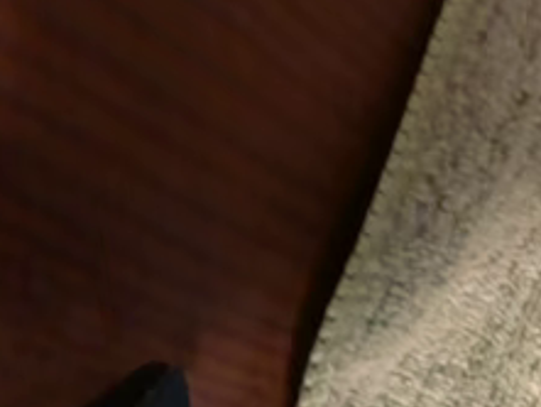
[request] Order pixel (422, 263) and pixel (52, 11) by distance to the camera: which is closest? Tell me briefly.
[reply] Pixel (52, 11) is the nearer one.
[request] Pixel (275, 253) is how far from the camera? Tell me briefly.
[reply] The depth is 111 mm.
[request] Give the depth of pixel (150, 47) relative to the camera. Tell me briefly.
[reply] Around 94 mm.
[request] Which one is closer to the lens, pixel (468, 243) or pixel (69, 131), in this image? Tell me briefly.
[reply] The nearer one is pixel (69, 131).
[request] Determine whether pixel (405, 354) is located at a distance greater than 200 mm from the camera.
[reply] No.
